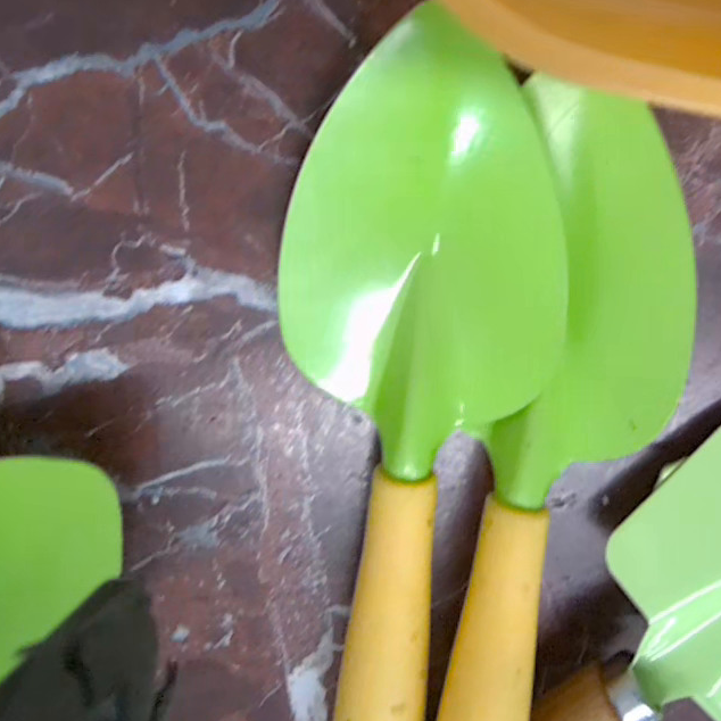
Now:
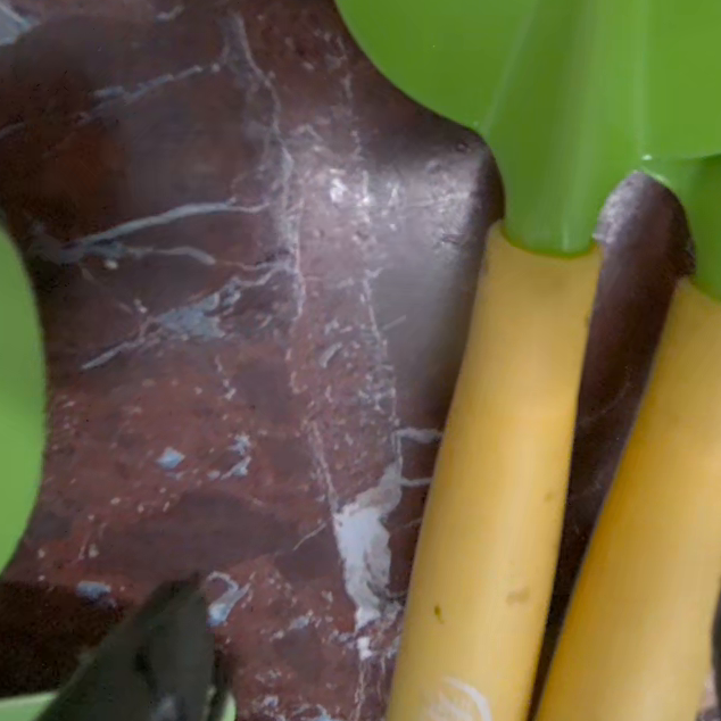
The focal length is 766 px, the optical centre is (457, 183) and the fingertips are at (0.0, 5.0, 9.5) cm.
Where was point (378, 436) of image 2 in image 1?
[316, 612]
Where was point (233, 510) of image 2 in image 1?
[219, 674]
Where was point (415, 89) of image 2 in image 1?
[329, 388]
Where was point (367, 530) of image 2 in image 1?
[310, 687]
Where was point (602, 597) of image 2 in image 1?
[451, 704]
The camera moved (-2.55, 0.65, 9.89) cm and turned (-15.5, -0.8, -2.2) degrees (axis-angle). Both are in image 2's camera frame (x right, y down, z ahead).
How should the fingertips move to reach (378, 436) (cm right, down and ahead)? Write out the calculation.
In image 1: (316, 612)
Lens distortion: small, but non-square pixels can throw off triangulation
Depth ≈ 13.9 cm
Right of the camera ≈ -1.4 cm
Down from the camera ≈ 4.3 cm
Offset = (right, down, depth) − fingertips = (-1.4, 4.3, 13.9) − (0.0, 5.0, 9.5) = (-1.4, -0.7, 4.4) cm
Would the fingertips close on that exact spot? no
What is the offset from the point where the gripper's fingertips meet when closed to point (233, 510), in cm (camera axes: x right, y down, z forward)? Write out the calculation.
In image 1: (219, 674)
Lens distortion: small, but non-square pixels can throw off triangulation
Depth ≈ 14.4 cm
Right of the camera ≈ -4.2 cm
Down from the camera ≈ 5.7 cm
Offset = (right, down, depth) − fingertips = (-4.2, 5.7, 14.4) − (0.0, 5.0, 9.5) = (-4.2, 0.7, 4.9) cm
Would the fingertips close on that exact spot? no
